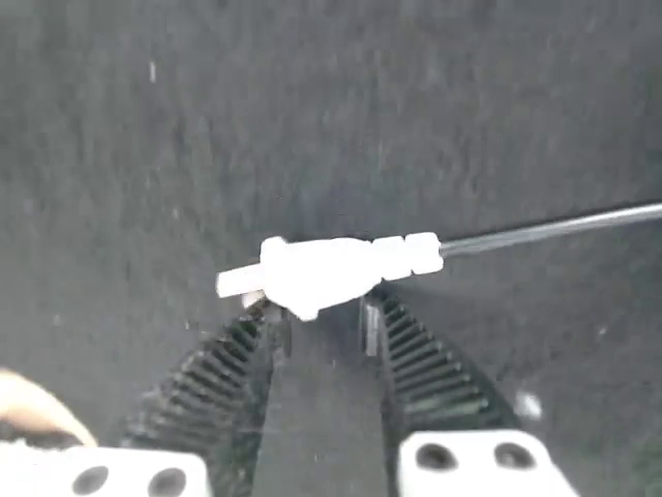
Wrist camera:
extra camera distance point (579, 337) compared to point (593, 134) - 1 inch
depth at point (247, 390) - 4 inches
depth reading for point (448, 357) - 4 inches
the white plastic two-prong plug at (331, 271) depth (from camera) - 4 inches
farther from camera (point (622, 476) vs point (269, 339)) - point (622, 476)
